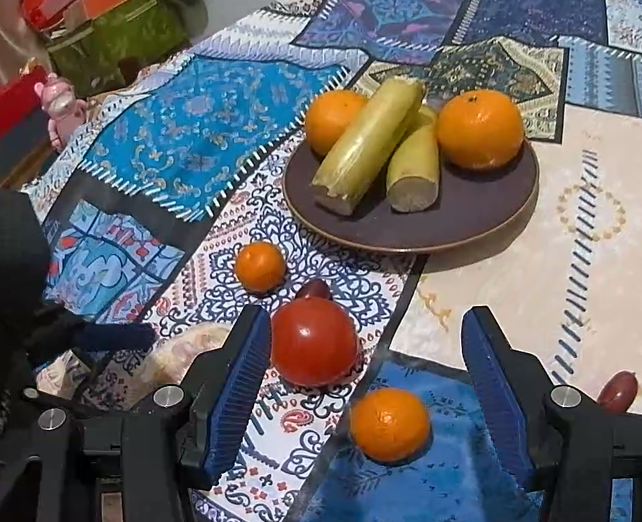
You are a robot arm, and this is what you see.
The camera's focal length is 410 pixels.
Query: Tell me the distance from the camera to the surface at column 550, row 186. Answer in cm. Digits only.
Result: 27.2
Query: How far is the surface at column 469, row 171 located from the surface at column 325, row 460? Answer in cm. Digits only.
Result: 22.7
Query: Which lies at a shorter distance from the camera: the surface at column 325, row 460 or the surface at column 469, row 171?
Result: surface at column 325, row 460
